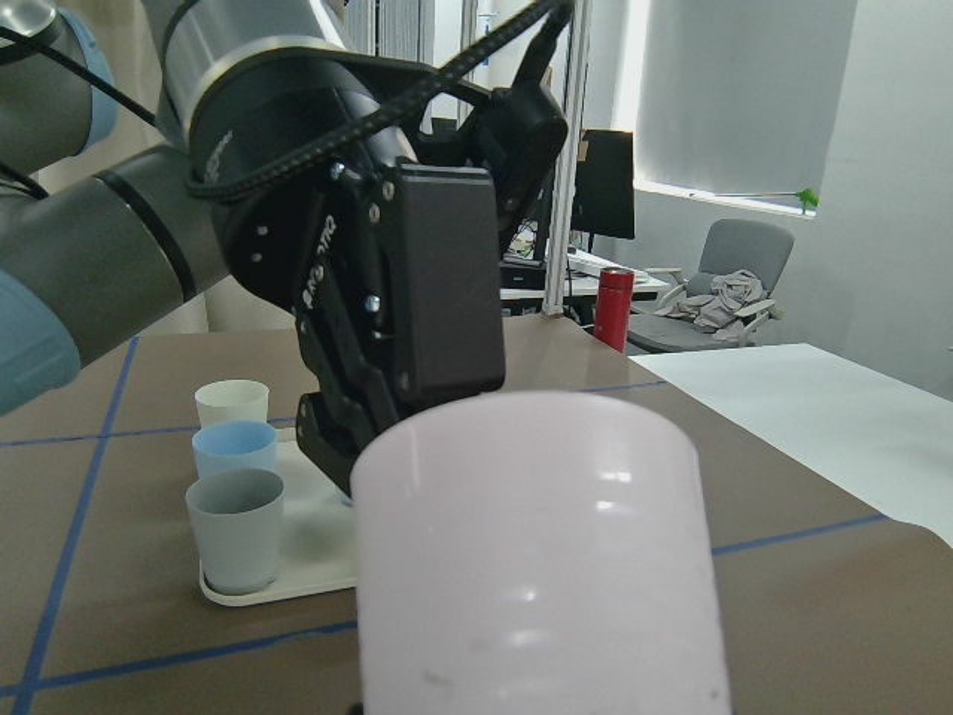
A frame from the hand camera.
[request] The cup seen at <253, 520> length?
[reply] 100 millimeters
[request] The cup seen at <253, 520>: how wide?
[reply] 66 millimeters
